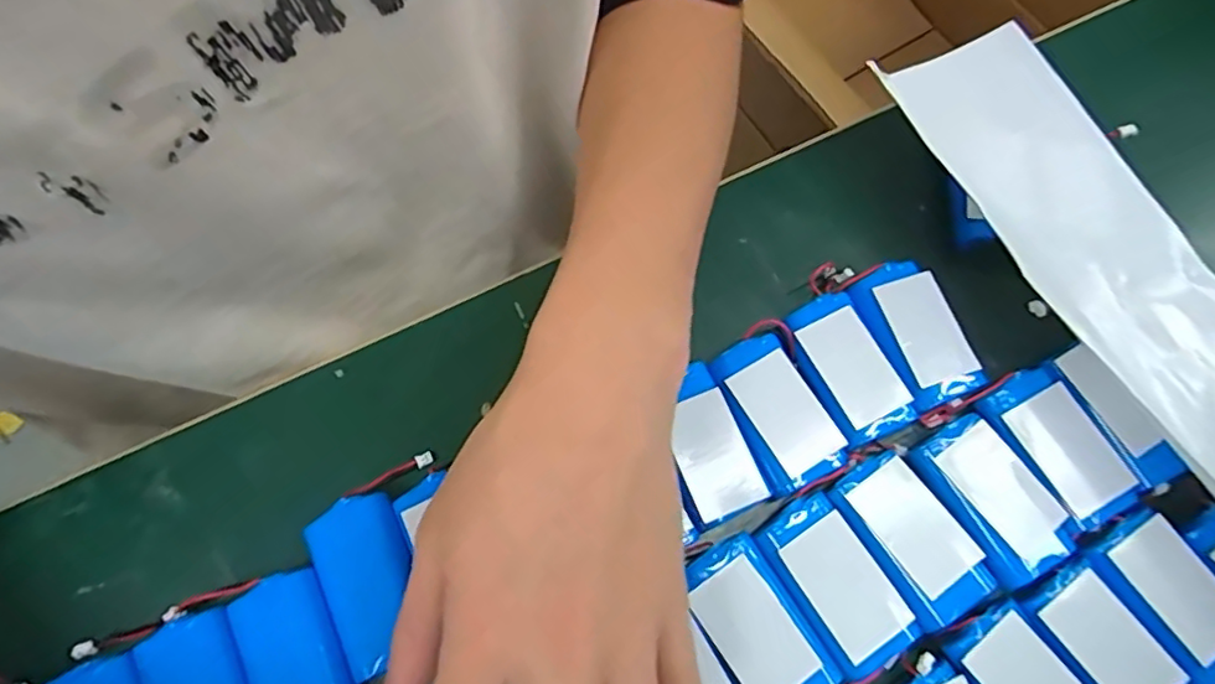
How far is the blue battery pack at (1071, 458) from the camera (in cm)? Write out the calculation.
Opposite edges: (1006, 380), (1122, 512)
True span ≈ 7.6 cm
Span in the image = √((1122 - 1006)² + (512 - 380)²) = 176 px
Focal length ≈ 700 px
Depth = focal length × true span / span in the image = 700 × 7.6 / 176 = 30.2 cm
